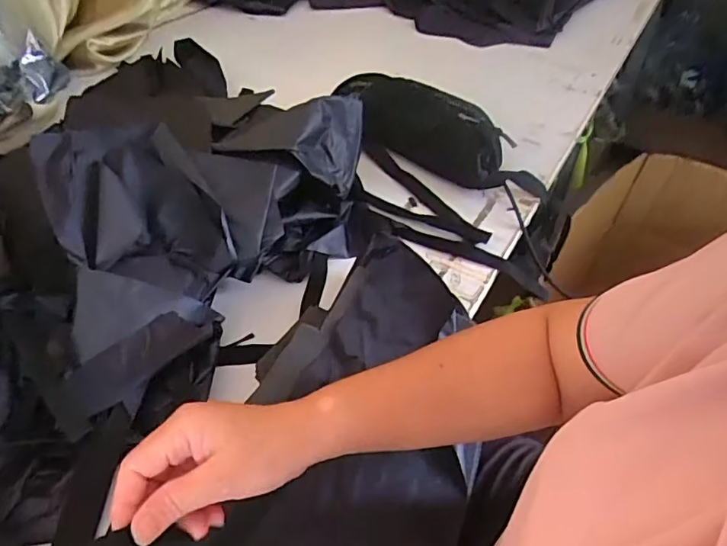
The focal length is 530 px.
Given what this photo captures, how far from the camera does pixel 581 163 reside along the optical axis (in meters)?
1.187

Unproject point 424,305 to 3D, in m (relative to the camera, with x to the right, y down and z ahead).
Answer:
(0.059, 0.032, 0.520)

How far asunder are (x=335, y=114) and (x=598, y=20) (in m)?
0.709

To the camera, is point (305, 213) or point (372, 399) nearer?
point (372, 399)

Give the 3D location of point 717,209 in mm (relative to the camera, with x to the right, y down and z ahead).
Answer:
(790, -142, 1188)

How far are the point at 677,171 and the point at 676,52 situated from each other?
2.437ft

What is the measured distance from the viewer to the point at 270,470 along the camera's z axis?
1.090 feet

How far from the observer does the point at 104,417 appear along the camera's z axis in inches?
18.87

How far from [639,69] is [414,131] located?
1.189m

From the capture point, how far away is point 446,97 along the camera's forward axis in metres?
0.792

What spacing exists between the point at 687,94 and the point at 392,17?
1178 mm

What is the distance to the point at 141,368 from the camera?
0.498 meters

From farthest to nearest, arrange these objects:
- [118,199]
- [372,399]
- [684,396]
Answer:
1. [118,199]
2. [372,399]
3. [684,396]

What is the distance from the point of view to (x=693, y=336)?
26.4 cm

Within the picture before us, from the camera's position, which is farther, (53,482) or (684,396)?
(53,482)

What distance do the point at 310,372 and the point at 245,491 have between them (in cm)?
17.1

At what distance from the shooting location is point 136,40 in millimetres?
942

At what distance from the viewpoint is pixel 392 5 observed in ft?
3.761

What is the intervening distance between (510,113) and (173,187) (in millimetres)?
529

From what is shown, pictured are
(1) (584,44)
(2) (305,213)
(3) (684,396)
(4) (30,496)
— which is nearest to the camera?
(3) (684,396)

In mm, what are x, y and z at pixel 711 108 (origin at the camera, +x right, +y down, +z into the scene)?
(1138, -537, 1743)

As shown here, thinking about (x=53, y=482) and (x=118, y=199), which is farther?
(x=118, y=199)

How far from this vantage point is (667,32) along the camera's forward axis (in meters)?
1.616
